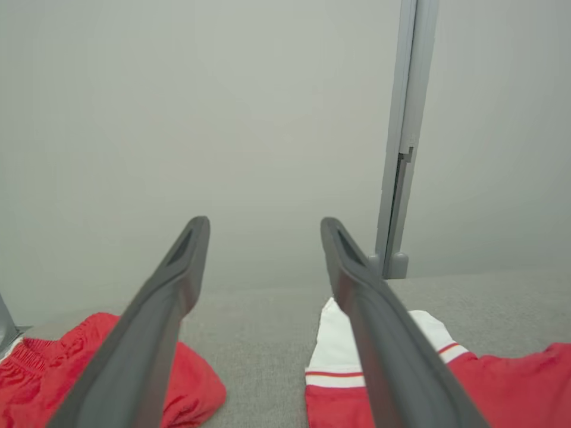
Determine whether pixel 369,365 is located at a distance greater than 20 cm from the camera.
No
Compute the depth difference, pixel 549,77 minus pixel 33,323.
-13.1 cm
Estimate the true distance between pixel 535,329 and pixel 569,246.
64.4 cm
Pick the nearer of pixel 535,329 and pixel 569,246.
Pixel 535,329
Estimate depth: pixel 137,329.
6.2 cm
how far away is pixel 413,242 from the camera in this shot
72.7 cm
